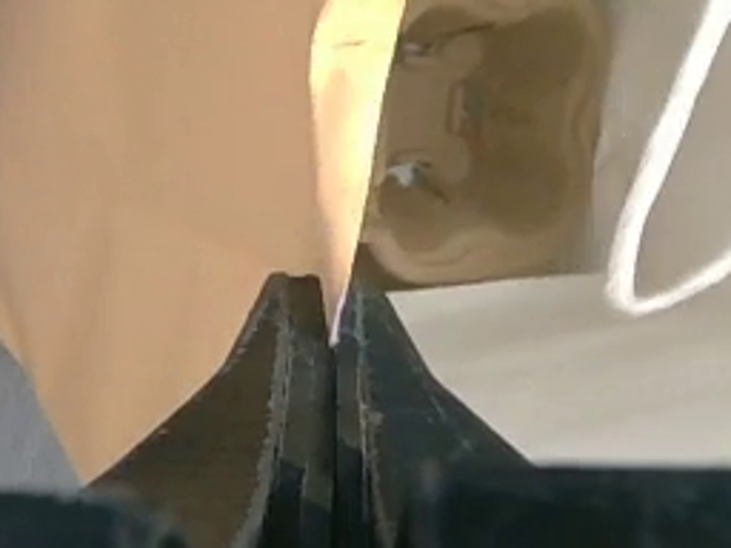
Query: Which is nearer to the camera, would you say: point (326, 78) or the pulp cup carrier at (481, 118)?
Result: point (326, 78)
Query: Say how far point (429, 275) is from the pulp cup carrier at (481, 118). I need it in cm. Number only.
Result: 5.7
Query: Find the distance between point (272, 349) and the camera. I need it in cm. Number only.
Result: 11.5
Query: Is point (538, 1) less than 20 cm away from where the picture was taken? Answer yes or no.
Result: No.
